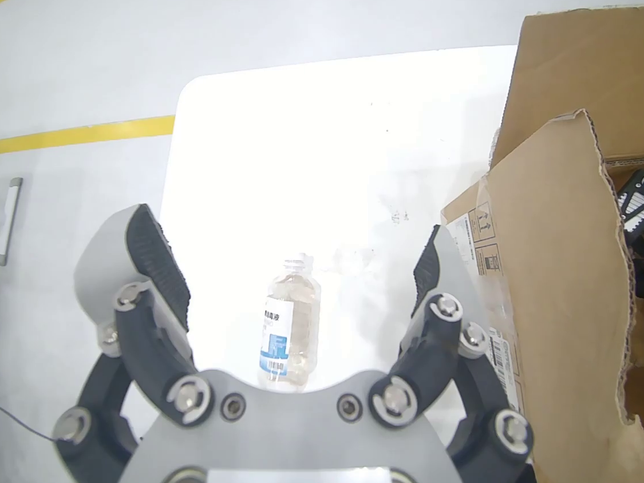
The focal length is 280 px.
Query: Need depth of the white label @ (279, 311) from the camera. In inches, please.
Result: Roughly 13.9 in from the viewpoint.
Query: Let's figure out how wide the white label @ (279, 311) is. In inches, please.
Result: I'd say 1.5 in.
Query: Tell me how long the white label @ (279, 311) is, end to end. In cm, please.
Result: It measures roughly 9.0 cm.
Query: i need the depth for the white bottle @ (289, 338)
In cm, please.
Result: Depth: 34.4 cm.
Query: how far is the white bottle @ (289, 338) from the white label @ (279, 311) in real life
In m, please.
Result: I'd say 0.035 m.
